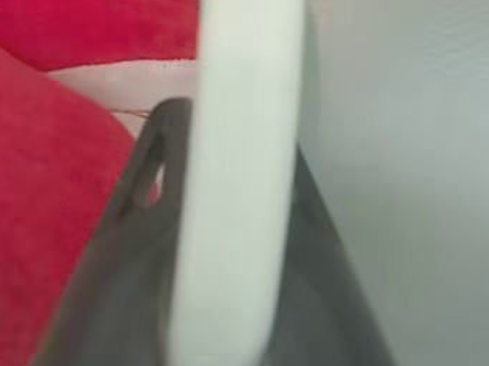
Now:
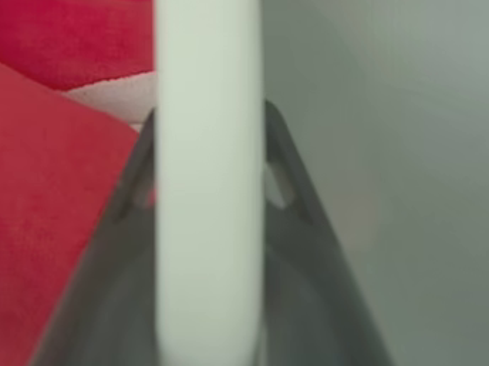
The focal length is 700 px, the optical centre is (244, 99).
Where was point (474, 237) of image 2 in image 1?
out of view
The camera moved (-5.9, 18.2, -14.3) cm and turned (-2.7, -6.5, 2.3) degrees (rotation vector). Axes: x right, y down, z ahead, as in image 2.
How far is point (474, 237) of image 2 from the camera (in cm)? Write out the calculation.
Match in image 1: out of view, so can't triangulate
Depth by eye ≈ 33.7 cm
